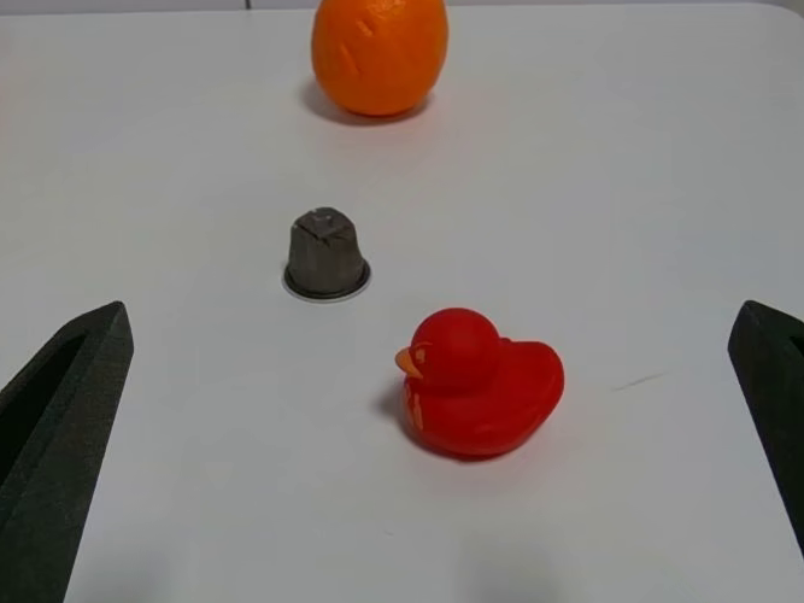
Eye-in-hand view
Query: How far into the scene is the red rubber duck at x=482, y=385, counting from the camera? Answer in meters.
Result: That's 0.25 meters.
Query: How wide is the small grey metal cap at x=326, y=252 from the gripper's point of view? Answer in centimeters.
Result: Best guess: 3 centimeters.
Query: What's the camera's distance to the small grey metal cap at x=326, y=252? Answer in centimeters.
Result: Approximately 30 centimeters.
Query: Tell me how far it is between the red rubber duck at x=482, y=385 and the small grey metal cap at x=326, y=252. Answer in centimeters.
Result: My estimate is 9 centimeters.
